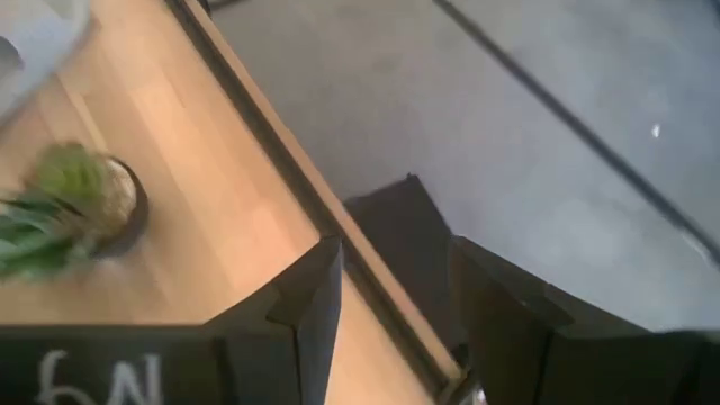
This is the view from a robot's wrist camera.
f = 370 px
The potted plant: still ahead of the fingertips after they advance 8.1cm in the direction they face? (Y/N)
Y
Work out how far left or right the potted plant is from the claw. Use a full sentence.
Compared with the fingertips, the potted plant sits off to the side by 23.7cm left.
